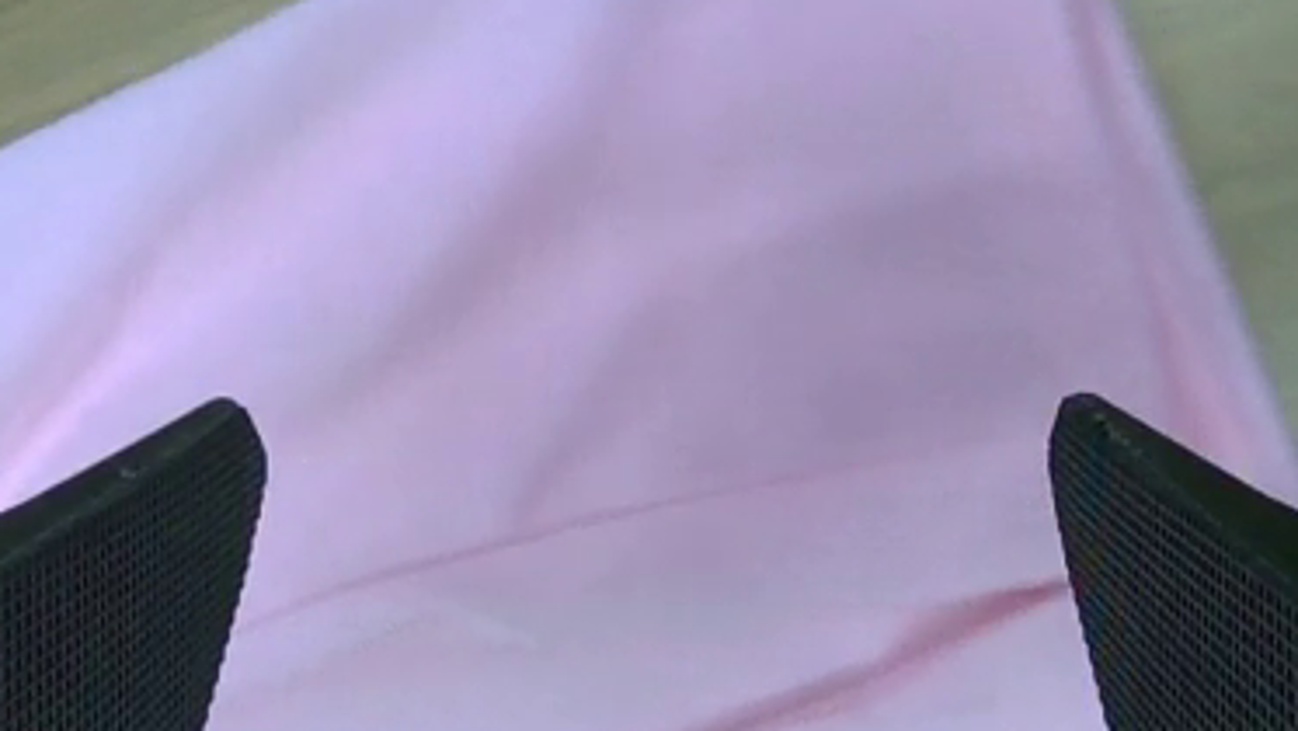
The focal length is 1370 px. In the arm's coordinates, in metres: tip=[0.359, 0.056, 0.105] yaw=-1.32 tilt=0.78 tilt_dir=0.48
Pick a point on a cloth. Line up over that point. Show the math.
Cloth: pixel (659, 248)
Where the gripper would land: (778, 300)
Offset right in the picture ≈ -0.021 m
Offset up in the picture ≈ 0.010 m
Picture right, in the arm's axes = (cos(yaw), sin(yaw)) = (cos(-1.32), sin(-1.32)) = (0.248, -0.969)
Picture up, in the arm's axes = (-sin(yaw), cos(yaw)) = (0.969, 0.248)
Move = offset right × picture right + offset up × picture up = -0.021 × (0.248, -0.969) + 0.010 × (0.969, 0.248) = (0.004, 0.023) m
Target = tip + move = (0.359, 0.056) + (0.004, 0.023) = (0.363, 0.079) m
Length of the move = √(0.004² + 0.023²) = 0.023 m
Lined up before moving (within 0.02 m)? 0.023 ≥ 0.02, so no
